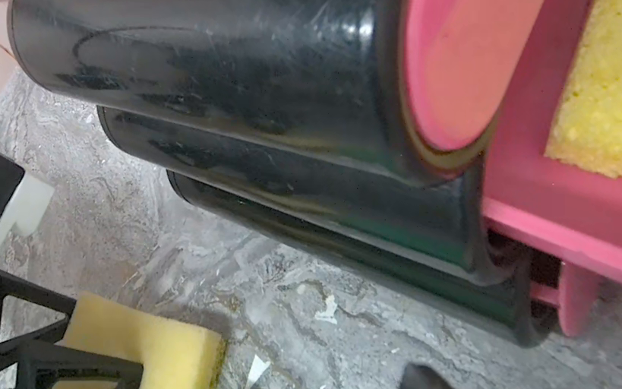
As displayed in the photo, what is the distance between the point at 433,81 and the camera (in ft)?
0.361

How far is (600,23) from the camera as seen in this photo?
7.14 inches

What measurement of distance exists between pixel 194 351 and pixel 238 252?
68mm

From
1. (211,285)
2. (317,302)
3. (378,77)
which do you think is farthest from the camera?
(211,285)

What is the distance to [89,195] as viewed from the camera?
0.434 metres

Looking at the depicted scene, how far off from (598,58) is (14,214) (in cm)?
24.8

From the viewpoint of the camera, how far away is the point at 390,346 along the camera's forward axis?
26.5 centimetres

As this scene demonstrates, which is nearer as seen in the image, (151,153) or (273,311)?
(151,153)

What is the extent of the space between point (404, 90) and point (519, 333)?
0.128 m

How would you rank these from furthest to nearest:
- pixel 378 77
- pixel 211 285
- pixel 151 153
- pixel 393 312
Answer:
pixel 211 285 → pixel 393 312 → pixel 151 153 → pixel 378 77

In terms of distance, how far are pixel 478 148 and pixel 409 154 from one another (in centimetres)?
2.9

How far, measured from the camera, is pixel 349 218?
17.4 centimetres

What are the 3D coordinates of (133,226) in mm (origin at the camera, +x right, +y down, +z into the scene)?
(-140, 24, 385)

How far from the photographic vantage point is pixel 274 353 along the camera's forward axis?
0.949ft

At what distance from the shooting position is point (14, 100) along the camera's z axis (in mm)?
613

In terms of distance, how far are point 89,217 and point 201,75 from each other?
1.103 ft

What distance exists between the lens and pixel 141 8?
137mm

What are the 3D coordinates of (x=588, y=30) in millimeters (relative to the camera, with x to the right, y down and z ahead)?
(87, -51, 182)

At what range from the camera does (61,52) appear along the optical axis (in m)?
0.175

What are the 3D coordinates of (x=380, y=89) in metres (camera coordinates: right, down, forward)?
(0.012, -0.019, 0.102)

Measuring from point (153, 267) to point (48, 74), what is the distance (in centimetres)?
19.0

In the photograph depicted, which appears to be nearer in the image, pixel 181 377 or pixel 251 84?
pixel 251 84
